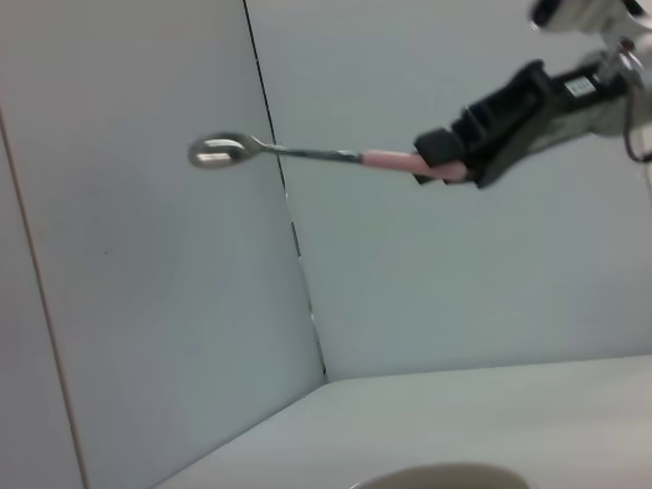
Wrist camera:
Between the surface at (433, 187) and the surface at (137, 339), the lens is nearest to the surface at (137, 339).
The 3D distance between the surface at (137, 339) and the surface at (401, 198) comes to 345 millimeters.
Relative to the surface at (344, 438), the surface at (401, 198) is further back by 180 millimeters.
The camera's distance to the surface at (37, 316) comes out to 589 millimeters.
